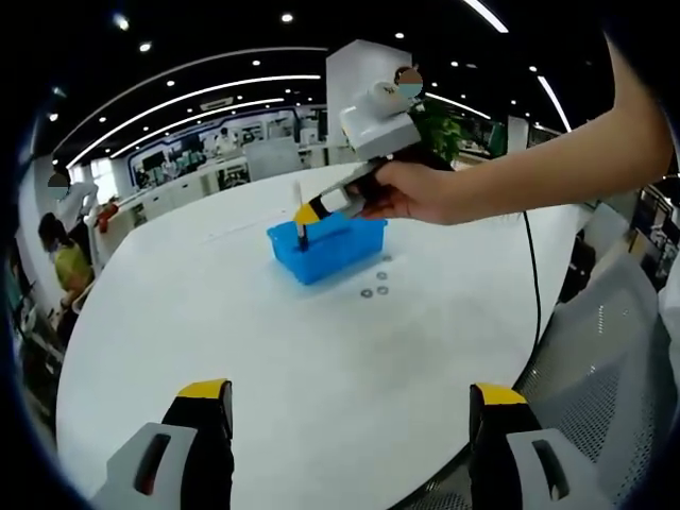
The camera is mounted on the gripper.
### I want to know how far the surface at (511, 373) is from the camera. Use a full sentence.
The camera sees the surface at (511, 373) at a depth of 18.0 cm.

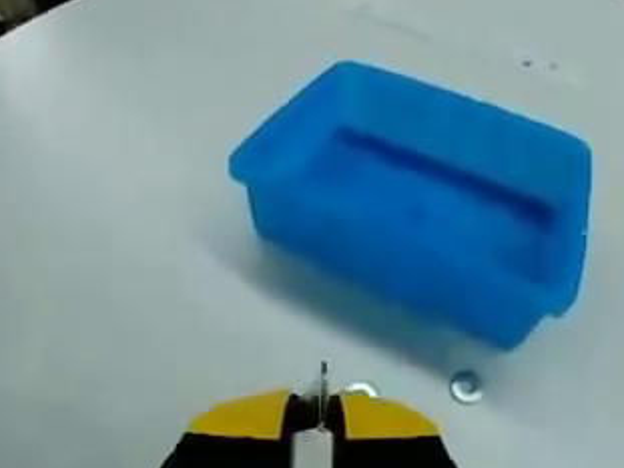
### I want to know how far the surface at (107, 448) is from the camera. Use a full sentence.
The camera sees the surface at (107, 448) at a depth of 15.6 cm.

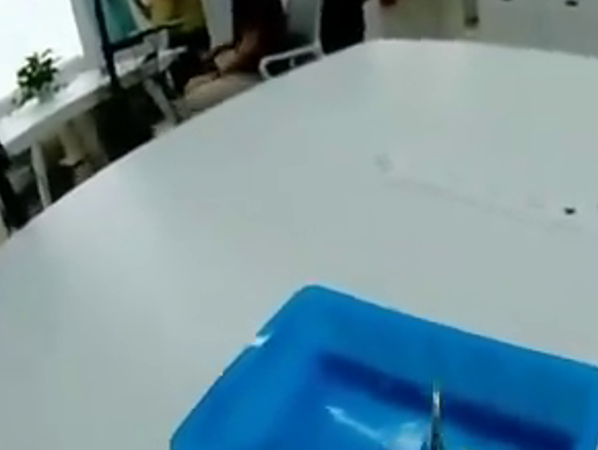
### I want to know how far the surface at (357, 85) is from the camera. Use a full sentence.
The camera sees the surface at (357, 85) at a depth of 70.7 cm.

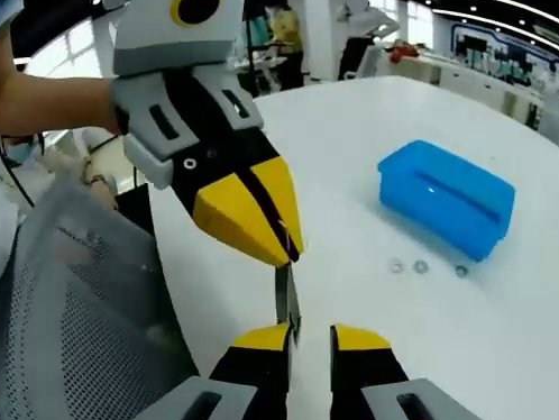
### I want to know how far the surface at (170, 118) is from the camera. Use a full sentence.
The camera sees the surface at (170, 118) at a depth of 9.6 cm.

